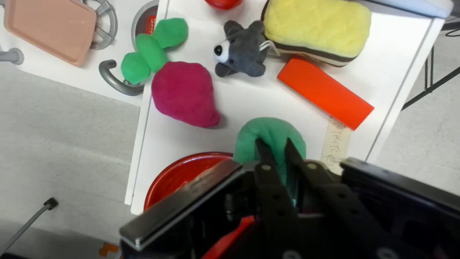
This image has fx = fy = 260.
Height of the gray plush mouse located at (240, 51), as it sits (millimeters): 53
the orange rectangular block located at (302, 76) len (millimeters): 90
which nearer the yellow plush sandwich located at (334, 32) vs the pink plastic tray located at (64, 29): yellow plush sandwich
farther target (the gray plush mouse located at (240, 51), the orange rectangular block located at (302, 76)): orange rectangular block
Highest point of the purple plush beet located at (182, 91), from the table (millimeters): 43
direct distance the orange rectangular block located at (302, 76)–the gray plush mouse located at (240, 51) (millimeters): 70
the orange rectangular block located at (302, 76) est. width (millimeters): 28
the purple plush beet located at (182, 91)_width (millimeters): 59
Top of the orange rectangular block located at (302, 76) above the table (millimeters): 16
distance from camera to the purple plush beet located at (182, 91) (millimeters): 242
